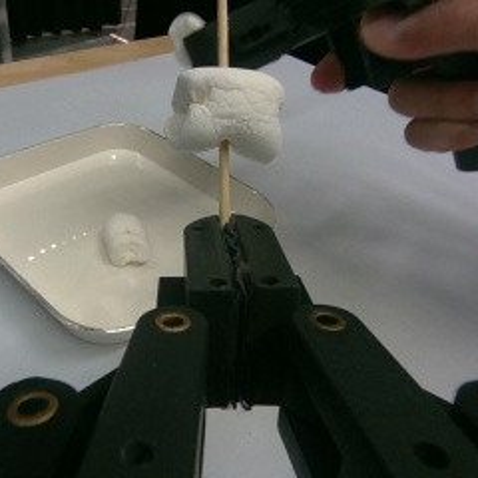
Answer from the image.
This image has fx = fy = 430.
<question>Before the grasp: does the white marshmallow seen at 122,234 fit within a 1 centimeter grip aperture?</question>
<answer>No</answer>
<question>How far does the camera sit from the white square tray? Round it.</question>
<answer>It's 26 centimeters away.</answer>
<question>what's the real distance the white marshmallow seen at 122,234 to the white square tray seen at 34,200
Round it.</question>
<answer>I'd say 6 centimeters.</answer>
